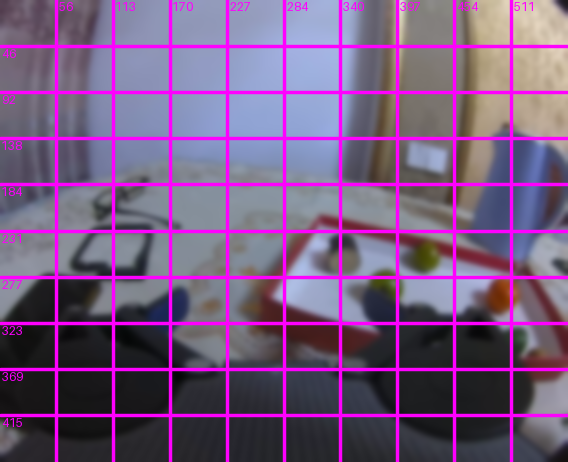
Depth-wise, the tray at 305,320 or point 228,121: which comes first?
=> The tray at 305,320 is closer to the camera.
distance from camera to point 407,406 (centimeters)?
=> Depth: 4.0 centimeters.
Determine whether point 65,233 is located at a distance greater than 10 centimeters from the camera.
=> yep
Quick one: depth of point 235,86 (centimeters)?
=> I'd say 86.9 centimeters.
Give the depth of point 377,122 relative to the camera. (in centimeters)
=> It's roughly 80.3 centimeters from the lens.
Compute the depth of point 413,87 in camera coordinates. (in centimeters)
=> Somewhere near 74.8 centimeters.
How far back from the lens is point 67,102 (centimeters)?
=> Roughly 79.5 centimeters from the viewpoint.
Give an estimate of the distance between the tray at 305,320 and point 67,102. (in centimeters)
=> 127.7 centimeters
